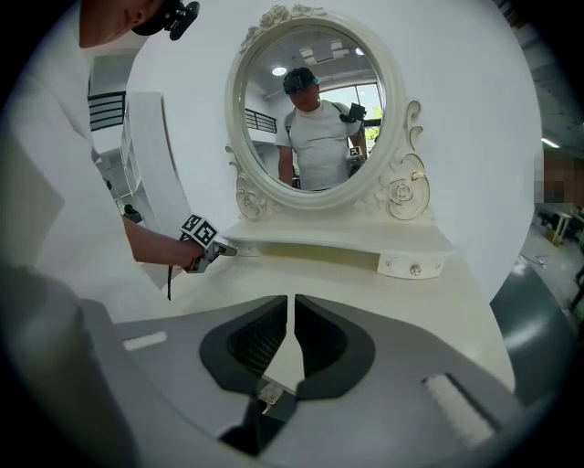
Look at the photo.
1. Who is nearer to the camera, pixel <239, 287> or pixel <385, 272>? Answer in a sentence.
Pixel <385, 272> is the nearer one.
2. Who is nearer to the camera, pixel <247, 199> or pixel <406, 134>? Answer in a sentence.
Pixel <406, 134> is the nearer one.
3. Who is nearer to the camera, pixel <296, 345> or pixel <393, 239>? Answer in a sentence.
Pixel <296, 345> is the nearer one.
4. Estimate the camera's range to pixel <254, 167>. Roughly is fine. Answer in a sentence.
I'd estimate 46 cm.
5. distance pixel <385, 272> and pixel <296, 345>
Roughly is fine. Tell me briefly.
About 28 cm.
